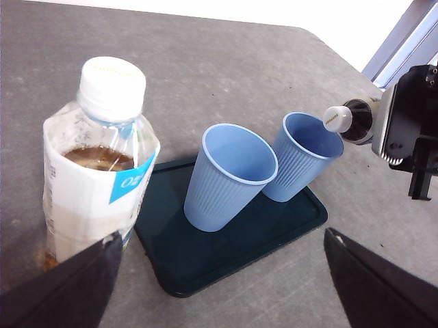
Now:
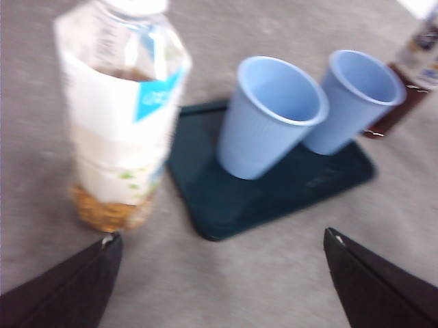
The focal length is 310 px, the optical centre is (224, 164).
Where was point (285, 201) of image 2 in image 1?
[247, 251]
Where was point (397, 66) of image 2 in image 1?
hidden
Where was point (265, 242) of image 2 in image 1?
[231, 293]
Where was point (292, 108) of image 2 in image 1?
[250, 168]
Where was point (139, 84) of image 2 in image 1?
[118, 173]
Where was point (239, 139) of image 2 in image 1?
[203, 197]
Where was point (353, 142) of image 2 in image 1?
[305, 188]
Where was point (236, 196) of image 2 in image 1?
[202, 249]
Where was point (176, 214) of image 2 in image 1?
[145, 272]
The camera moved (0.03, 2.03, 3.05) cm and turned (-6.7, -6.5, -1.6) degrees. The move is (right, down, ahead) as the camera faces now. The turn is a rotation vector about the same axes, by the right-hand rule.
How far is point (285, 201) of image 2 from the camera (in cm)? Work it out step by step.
In image 1: (247, 251)
Lens distortion: small
With the camera's turn undone = (247, 251) rotated by (6.7, 6.5, 1.6) degrees = (280, 215)
Parallax in y = 215 - 201 = 14 px
Pixels from centre = 215 - 164 = 51 px
Depth = (focal length * move down - pixels from centre * move ahead) / parallax = (310 * 2.03 - 51 * 3.05) / 14 = (629.3 - 155.55) / 14 = 473.75 / 14 = 33.8 cm
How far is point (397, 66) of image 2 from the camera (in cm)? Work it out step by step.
In image 1: hidden, so can't triangulate
Estimated depth ≈ 38.5 cm
